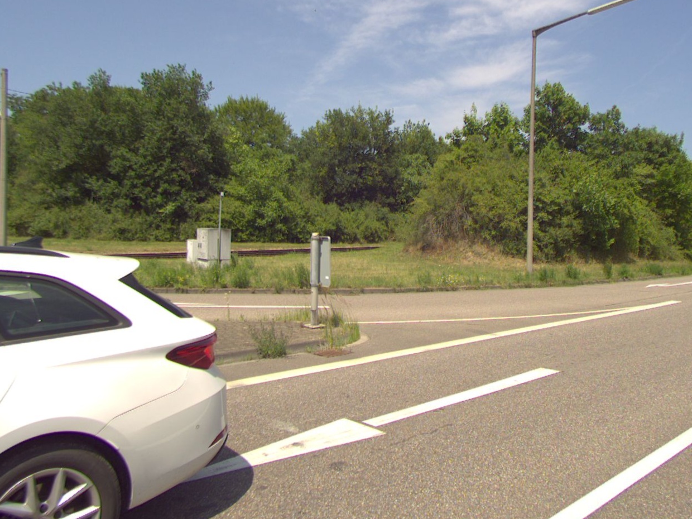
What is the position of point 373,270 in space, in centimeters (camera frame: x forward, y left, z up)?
(2067, -103, -38)

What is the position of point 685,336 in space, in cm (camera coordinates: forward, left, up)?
(861, -525, -115)

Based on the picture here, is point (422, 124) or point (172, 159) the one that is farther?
point (422, 124)

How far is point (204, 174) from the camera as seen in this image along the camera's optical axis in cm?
4399

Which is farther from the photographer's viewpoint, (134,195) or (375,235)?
(375,235)

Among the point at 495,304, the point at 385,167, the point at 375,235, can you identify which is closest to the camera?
the point at 495,304

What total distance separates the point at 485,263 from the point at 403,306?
13.3 meters

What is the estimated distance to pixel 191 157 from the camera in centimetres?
4216

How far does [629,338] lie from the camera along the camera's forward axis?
854 centimetres

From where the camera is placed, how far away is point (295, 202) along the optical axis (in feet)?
148

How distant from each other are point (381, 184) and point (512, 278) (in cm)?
3955

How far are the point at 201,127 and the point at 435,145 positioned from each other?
30.2 meters

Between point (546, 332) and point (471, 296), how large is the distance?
5700 millimetres

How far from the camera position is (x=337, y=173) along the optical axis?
5486 centimetres

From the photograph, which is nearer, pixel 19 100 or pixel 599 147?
pixel 599 147

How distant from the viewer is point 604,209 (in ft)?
88.0

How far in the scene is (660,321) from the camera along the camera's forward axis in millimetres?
10579

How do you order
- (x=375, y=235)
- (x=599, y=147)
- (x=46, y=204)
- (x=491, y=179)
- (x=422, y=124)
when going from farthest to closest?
(x=422, y=124) > (x=375, y=235) > (x=46, y=204) > (x=599, y=147) > (x=491, y=179)

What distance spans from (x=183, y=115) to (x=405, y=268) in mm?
27759

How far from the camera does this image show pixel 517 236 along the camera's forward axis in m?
26.0

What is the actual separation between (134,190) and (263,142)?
14.6 meters

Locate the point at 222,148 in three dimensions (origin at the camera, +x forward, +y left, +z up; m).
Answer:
(44.25, 9.88, 8.58)

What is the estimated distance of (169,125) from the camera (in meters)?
40.4
